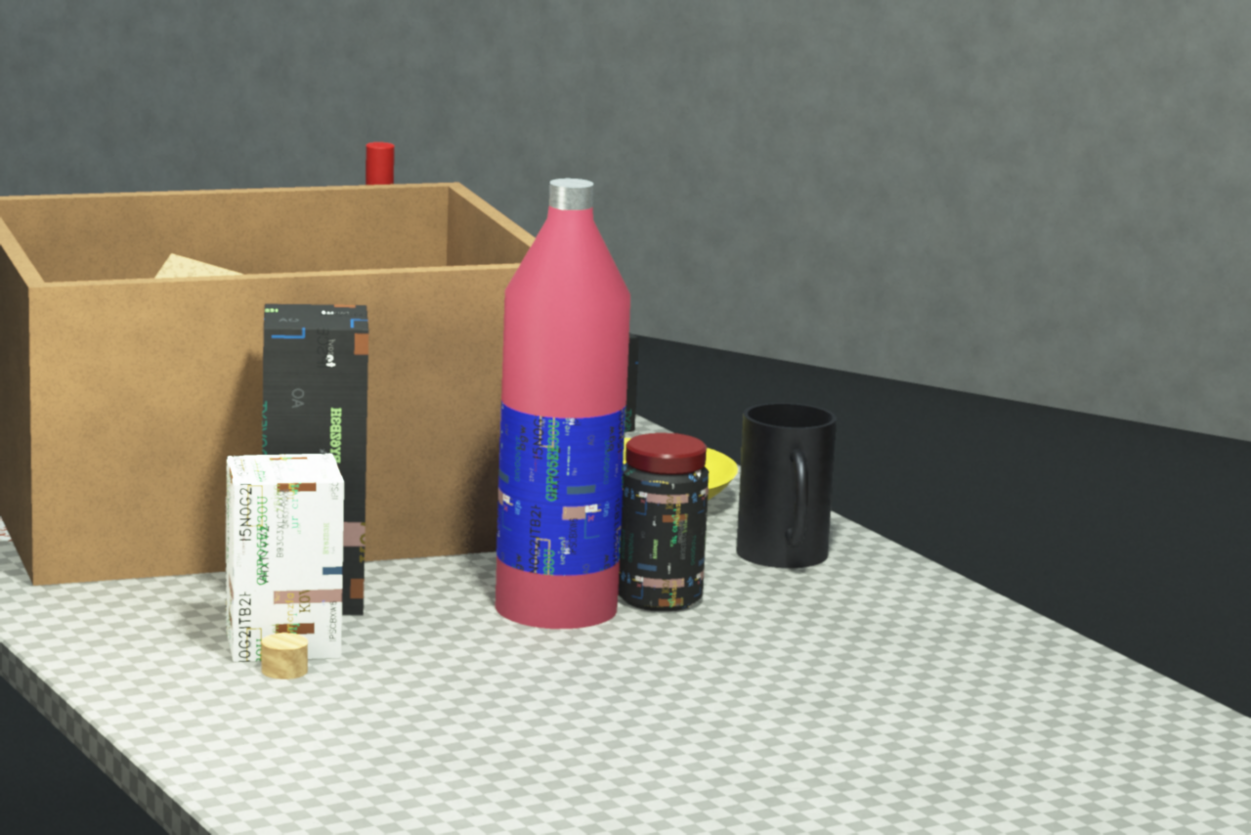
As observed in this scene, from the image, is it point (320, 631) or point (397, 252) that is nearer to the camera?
point (320, 631)

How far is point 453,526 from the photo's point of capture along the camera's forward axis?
7.446 ft

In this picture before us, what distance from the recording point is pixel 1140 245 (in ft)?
17.099

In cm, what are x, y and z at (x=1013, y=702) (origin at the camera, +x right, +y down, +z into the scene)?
(26.1, 19.1, 203.3)

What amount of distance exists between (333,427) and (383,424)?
12.8 centimetres

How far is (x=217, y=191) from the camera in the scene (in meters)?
2.442

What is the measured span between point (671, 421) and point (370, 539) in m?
2.931

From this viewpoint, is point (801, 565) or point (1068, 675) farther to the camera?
point (801, 565)

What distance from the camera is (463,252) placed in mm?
2466

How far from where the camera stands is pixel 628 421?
8.559 ft

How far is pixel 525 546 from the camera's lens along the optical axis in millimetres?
2123

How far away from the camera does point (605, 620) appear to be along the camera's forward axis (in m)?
2.151

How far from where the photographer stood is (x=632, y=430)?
8.571 feet

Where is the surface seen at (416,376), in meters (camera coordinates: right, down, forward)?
(-0.153, -0.030, 2.226)

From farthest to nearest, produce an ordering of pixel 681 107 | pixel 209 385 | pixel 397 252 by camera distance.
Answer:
pixel 681 107 → pixel 397 252 → pixel 209 385

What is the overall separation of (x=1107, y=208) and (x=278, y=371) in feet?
10.931

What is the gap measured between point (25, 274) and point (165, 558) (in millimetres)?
230

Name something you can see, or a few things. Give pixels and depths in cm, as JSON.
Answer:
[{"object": "box", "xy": [283, 552], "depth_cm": 203.0}, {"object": "jar", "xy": [664, 522], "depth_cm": 215.2}]
